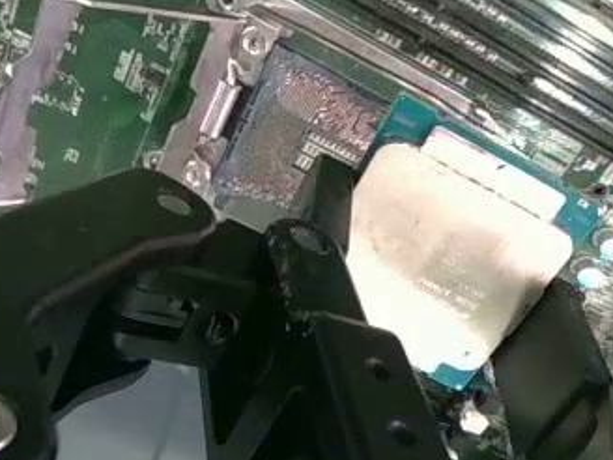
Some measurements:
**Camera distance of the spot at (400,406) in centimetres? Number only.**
8.1

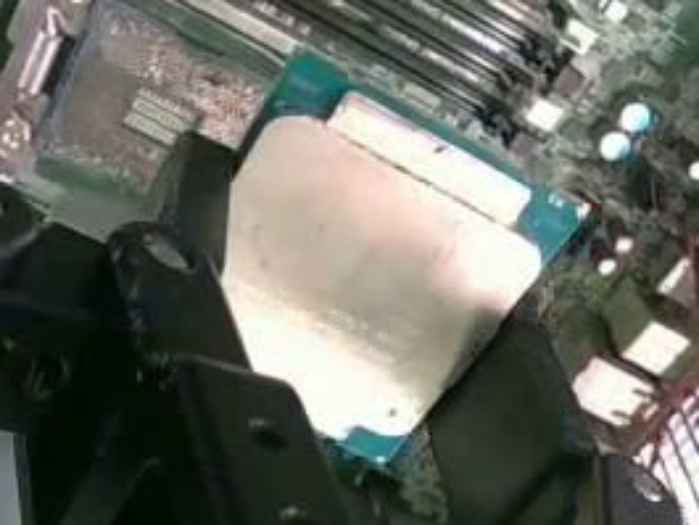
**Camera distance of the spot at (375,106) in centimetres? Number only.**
13.7

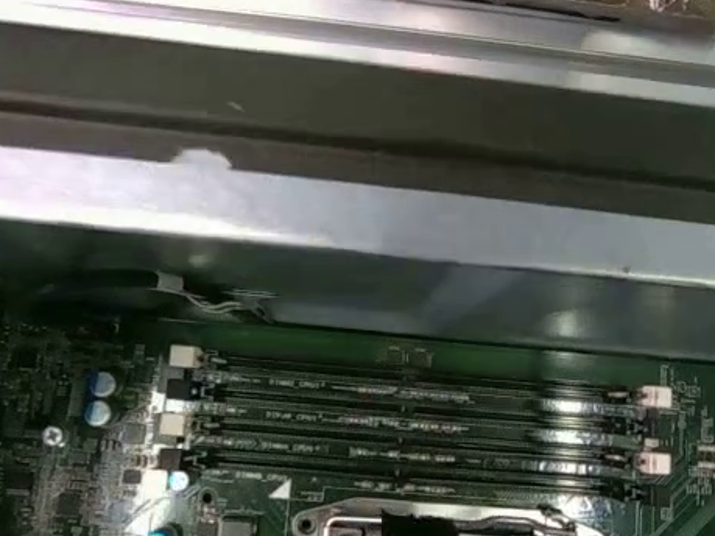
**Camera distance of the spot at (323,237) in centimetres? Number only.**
5.8

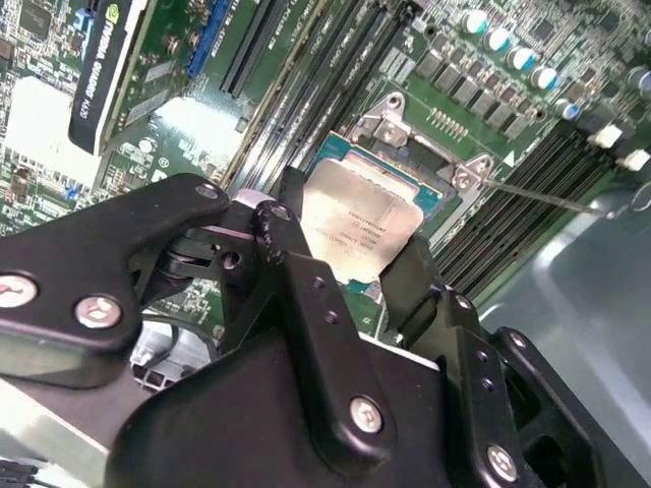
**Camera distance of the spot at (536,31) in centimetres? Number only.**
17.2

